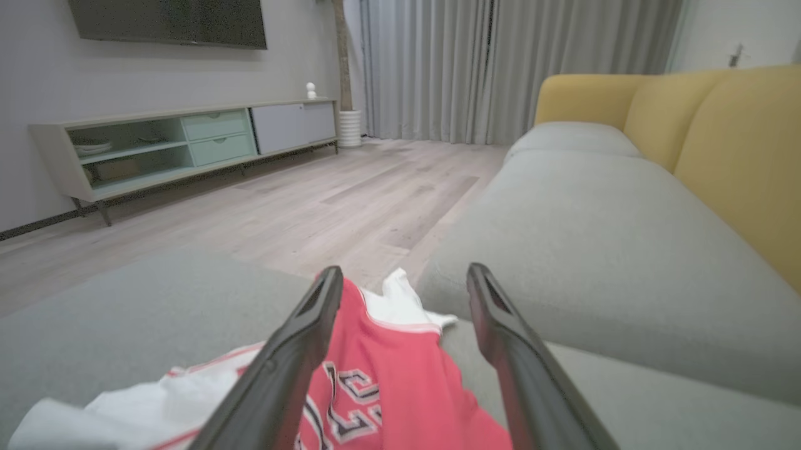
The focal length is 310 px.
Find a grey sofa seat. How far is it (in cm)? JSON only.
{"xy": [638, 283], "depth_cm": 42.5}
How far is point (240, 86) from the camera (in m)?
2.301
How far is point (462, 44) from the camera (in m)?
3.020
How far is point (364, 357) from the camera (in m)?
0.276
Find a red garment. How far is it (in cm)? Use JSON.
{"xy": [390, 402], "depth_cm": 22.6}
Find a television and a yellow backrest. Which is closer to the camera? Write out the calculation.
Television: pixel (193, 22), depth ≈ 183.5 cm
Yellow backrest: pixel (738, 167), depth ≈ 70.9 cm
Depths: 70.9 < 183.5
Closer: yellow backrest
